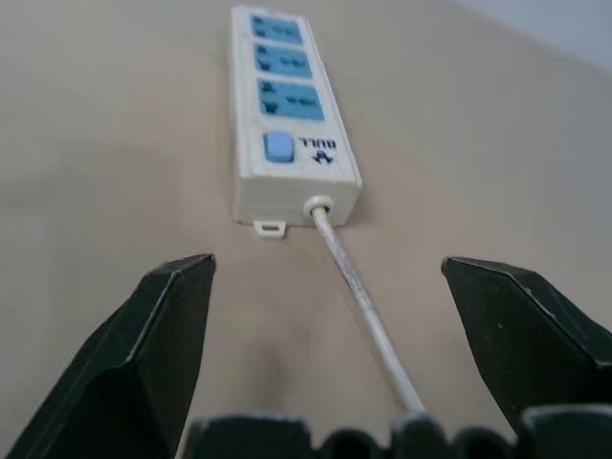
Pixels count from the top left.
Input: what depth is the power strip at (286, 124) at
Output: 18.9 centimetres
Input: i need the depth for the surface at (365, 281)
Output: 18.3 centimetres
Input: the depth at the surface at (339, 217)?
Output: 19.2 centimetres
Input: Which of these two is further from the camera: the surface at (312, 83), the surface at (313, 275)?
Output: the surface at (312, 83)
Input: What's the camera depth reading for the surface at (334, 301)?
Output: 17.7 centimetres
Input: How far into the scene is the surface at (235, 57), counting from the camera?
Output: 21.6 centimetres
